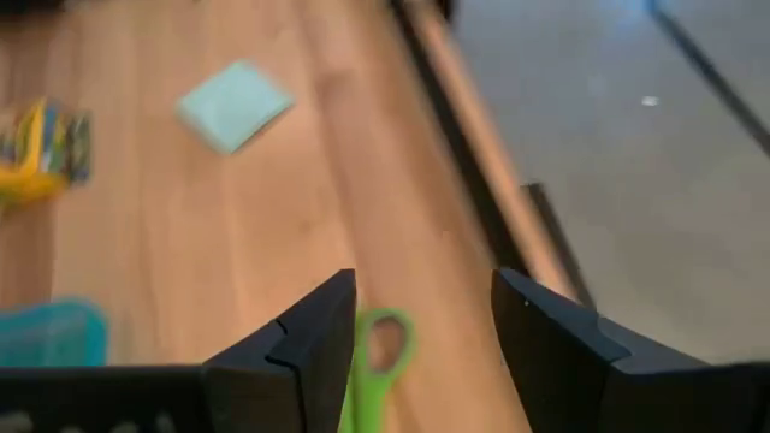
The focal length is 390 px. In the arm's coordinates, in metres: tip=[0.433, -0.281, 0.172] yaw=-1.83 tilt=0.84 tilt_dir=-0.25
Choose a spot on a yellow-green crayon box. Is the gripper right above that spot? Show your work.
Yellow-green crayon box: at (43, 130)
Going straight down, the gripper lands at: (411, 364)
Gap right in the image ≈ -0.305 m
Gap up in the image ≈ 0.179 m
Image right, in the arm's axes = (cos(yaw), sin(yaw)) = (cos(-1.83), sin(-1.83)) = (-0.256, -0.967)
Image up, in the arm's axes = (-sin(yaw), cos(yaw)) = (0.967, -0.256)
Move = gap right × image right + gap up × image up = -0.305 × (-0.256, -0.967) + 0.179 × (0.967, -0.256) = (0.251, 0.249) m
Goal = tip + move = (0.433, -0.281) + (0.251, 0.249) = (0.684, -0.032) m
Length of the move = √(0.251² + 0.249²) = 0.354 m
Lined up (within 0.02 m)? 0.354 ≥ 0.02, so no
